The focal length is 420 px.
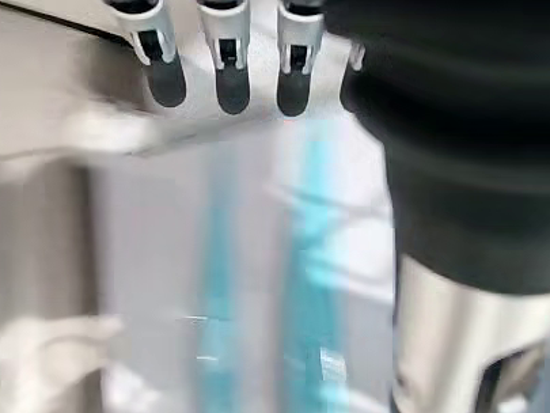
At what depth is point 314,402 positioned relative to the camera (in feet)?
0.973

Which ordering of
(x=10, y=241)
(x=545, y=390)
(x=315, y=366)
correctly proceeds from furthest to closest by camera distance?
(x=10, y=241) > (x=315, y=366) > (x=545, y=390)

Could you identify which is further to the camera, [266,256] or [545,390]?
[266,256]

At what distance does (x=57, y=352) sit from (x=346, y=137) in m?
0.586

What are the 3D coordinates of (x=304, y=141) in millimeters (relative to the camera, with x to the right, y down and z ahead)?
(22, -48, 311)

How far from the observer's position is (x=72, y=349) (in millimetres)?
643

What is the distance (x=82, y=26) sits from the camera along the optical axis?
69.8cm

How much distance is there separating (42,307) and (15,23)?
0.434 meters

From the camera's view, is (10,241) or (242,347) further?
(10,241)

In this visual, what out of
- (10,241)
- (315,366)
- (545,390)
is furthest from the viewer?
(10,241)

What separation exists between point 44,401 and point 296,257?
0.537m

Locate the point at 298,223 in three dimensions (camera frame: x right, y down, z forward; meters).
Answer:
(0.017, 0.013, 0.314)

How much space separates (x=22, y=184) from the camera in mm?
613

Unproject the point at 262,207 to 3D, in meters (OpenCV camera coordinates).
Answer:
(-0.010, 0.000, 0.340)

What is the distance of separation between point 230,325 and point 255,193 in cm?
12.0

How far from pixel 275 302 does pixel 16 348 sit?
48.0 cm

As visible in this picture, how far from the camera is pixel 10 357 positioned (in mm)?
584

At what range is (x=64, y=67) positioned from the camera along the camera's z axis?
26.36 inches

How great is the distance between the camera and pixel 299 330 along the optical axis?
0.309m

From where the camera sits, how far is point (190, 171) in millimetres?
416

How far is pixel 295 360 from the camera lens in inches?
12.18

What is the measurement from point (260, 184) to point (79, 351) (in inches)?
19.61

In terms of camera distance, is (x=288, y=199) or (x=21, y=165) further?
(x=21, y=165)
